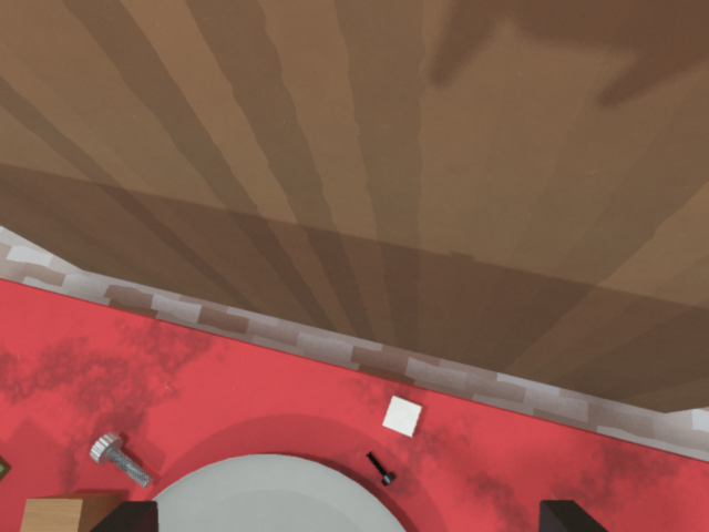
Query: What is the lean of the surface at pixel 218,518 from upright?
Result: 90 degrees
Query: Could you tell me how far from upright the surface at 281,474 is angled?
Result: 58 degrees
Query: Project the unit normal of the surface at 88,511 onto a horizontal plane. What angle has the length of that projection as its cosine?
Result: 0 degrees
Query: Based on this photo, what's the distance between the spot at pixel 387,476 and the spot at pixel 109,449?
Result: 225 mm
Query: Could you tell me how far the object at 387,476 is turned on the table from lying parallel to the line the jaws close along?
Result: 50 degrees
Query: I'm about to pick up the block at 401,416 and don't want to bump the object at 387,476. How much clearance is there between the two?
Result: 21 mm
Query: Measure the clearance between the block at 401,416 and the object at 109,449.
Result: 188 mm
